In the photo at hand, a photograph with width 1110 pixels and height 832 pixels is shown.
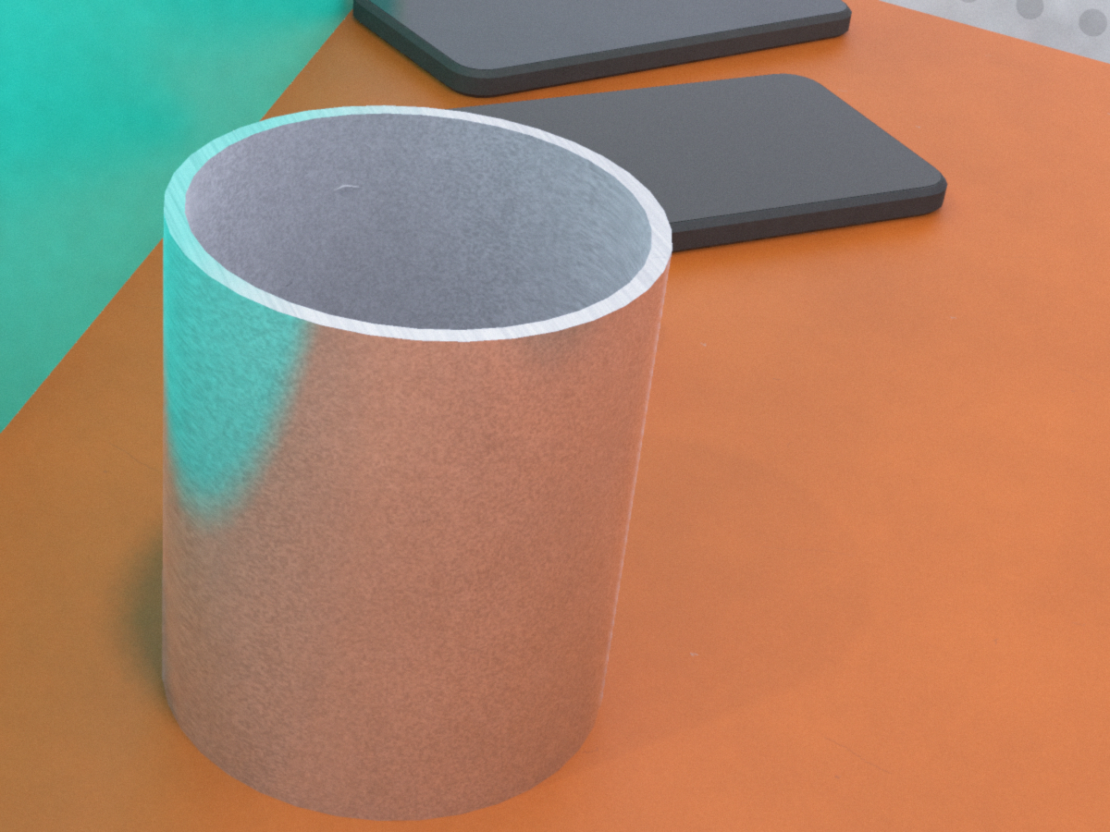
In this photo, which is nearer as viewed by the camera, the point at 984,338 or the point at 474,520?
the point at 474,520

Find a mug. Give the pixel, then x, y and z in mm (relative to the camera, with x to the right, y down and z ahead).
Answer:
[398,465], at (-22, 7, 278)

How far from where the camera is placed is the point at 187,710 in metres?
0.322

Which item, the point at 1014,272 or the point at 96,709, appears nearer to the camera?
the point at 96,709

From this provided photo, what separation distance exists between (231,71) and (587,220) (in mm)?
195

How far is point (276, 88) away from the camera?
53.3cm

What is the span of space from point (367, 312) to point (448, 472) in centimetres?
7.4

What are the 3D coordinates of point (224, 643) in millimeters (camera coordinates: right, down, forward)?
(-50, 35, 306)

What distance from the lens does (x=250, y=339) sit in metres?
0.275

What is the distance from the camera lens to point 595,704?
0.334 m

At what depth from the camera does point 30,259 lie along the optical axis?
0.389m

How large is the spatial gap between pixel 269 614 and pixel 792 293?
211 millimetres

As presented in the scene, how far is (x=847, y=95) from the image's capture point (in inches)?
22.83

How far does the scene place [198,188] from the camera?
0.996 ft

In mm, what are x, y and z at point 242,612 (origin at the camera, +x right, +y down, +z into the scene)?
(-46, 29, 300)

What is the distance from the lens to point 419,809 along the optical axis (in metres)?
0.313

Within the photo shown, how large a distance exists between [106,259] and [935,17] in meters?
0.317

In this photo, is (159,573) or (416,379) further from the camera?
(159,573)
